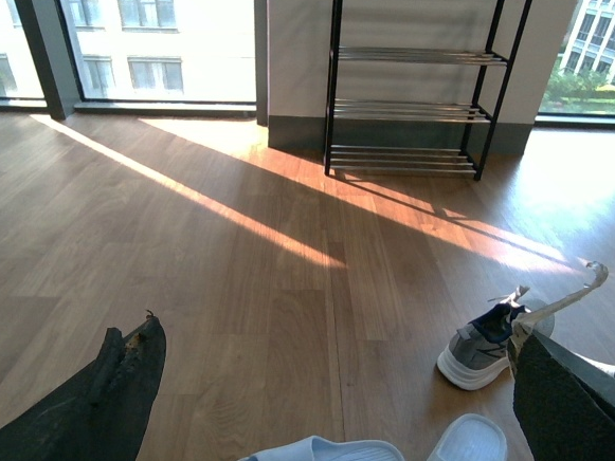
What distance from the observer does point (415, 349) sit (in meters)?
0.722

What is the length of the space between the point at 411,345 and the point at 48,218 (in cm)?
94.1

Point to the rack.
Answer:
(413, 78)

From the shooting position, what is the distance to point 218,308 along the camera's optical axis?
0.790m

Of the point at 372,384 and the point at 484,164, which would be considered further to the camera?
the point at 484,164

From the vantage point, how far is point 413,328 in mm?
763

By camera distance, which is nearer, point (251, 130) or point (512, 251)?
point (512, 251)

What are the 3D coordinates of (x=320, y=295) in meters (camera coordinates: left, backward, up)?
(-0.025, -0.828, -0.128)

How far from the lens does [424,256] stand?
3.101ft

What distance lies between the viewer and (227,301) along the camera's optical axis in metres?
0.807

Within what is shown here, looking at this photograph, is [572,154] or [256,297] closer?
[256,297]

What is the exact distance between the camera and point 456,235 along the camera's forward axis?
1.019 m

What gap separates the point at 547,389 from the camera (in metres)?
0.084

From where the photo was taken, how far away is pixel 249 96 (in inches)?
69.19

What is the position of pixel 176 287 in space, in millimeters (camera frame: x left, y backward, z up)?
(264, -839, -114)

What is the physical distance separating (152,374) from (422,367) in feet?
2.192

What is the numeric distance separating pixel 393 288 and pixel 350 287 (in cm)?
8.5

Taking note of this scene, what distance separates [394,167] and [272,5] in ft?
1.973
